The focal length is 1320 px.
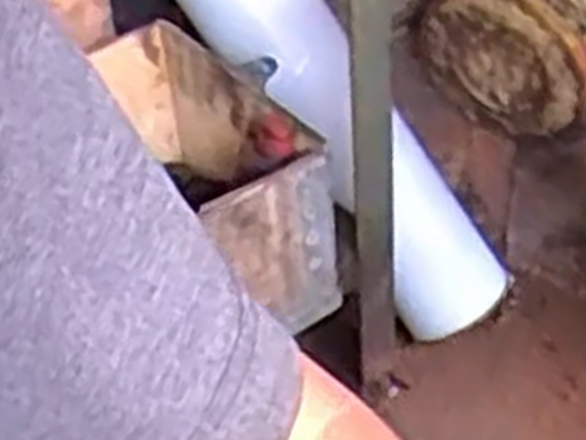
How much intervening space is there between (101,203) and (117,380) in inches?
1.52

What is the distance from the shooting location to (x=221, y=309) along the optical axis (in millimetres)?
304

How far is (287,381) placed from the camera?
1.026ft

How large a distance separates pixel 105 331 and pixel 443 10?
96.5cm

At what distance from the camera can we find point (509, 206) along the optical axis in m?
1.201

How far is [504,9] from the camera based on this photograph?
45.71 inches

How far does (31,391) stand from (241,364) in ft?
0.168

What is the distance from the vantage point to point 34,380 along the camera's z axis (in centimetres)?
27.3

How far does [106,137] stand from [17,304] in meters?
0.049

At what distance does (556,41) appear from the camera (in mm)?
1145

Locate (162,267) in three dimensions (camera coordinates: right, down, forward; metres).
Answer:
(-0.029, 0.010, 0.295)

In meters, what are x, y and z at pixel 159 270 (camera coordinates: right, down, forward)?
(-0.029, 0.011, 0.294)

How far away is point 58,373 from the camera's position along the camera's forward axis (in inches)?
10.76

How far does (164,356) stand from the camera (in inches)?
11.45

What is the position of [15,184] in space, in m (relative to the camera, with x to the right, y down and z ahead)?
(-0.054, -0.007, 0.262)

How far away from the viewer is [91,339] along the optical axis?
277mm
